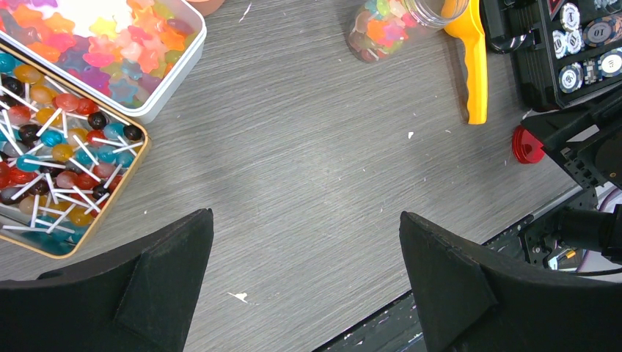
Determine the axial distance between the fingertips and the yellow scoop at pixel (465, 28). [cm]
30.9 cm
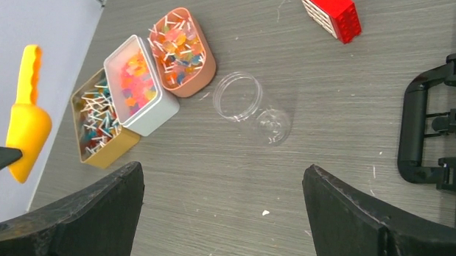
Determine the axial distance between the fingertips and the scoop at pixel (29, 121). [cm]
20.8 cm
